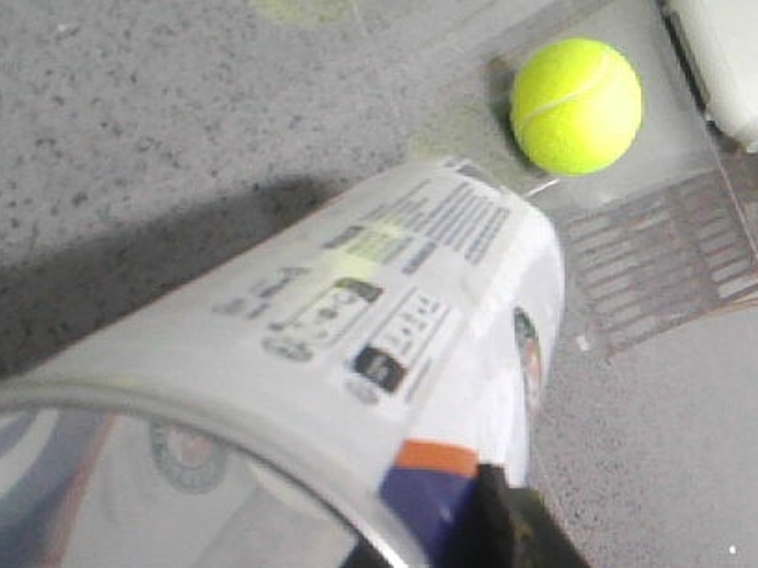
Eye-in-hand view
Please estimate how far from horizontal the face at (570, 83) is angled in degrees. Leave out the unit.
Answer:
70
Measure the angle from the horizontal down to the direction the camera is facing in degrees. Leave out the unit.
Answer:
32
